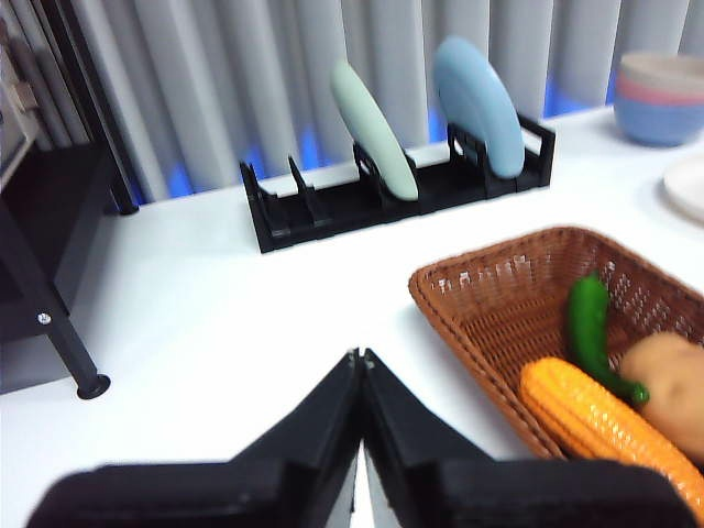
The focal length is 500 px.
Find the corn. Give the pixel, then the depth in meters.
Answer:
(594,418), 0.306 meters

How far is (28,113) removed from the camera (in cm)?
62.8

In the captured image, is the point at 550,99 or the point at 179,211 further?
the point at 550,99

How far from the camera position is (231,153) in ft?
2.55

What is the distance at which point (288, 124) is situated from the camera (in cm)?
78.8

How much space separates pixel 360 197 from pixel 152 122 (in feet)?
1.07

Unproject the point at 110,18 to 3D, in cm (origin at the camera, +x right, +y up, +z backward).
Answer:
(-31.6, 31.2, -63.3)

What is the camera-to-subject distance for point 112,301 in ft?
1.86

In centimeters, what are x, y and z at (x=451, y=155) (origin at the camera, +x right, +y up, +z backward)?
(13.6, 16.4, -74.8)

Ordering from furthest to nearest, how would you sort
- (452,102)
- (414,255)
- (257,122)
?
(257,122) > (452,102) > (414,255)

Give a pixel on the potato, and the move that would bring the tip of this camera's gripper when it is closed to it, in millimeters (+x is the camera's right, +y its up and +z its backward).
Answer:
[671,385], offset (194, -49, -180)

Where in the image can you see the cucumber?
(589, 331)

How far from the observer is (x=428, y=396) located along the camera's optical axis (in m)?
0.41

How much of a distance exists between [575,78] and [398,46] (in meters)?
0.36

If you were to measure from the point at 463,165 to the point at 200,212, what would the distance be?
0.39 metres

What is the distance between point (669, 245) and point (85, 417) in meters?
0.61

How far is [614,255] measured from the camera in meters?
0.45

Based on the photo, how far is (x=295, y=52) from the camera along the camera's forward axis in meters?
0.76

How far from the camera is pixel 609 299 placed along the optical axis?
1.486ft

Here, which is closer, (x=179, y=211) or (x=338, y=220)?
(x=338, y=220)
